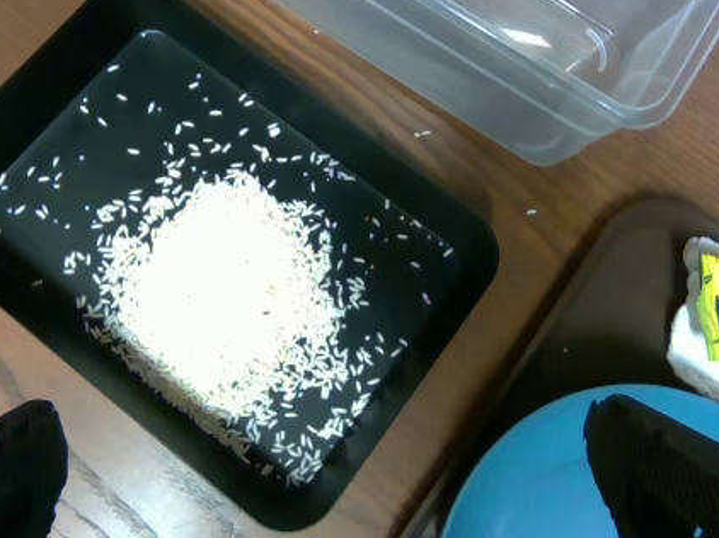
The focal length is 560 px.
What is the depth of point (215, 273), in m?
0.317
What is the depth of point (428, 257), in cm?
32.5
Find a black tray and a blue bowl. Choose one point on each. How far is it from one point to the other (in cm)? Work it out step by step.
Black tray: at (132, 11), depth ≈ 33.1 cm
Blue bowl: at (529, 496), depth ≈ 29.3 cm
Gap across the image ≈ 35.4 cm
Depth gap = 33.1 - 29.3 = 3.8 cm
Straight-line distance = √(gap across the image² + depth gap²) = √(35.4² + 3.8²) = 35.6 cm
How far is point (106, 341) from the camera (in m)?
0.307
